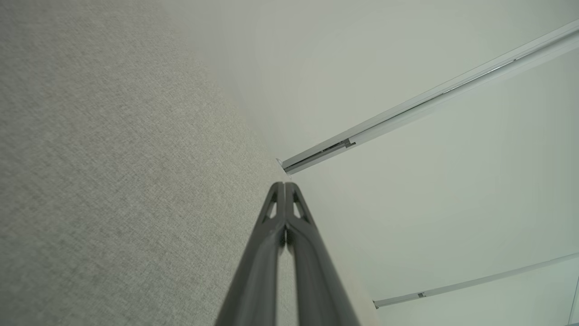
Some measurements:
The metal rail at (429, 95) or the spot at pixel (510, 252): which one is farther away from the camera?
The spot at pixel (510, 252) sits farther back.
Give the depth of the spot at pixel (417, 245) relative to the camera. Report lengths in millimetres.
I'd estimate 1014 mm.
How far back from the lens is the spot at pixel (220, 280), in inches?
Close to 7.5 in.
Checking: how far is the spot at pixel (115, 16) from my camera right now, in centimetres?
The depth is 22.3 cm.
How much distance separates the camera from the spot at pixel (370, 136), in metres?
About 0.763 m from the camera.
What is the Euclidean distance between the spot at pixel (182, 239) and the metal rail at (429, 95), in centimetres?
Looks like 78.2 cm.
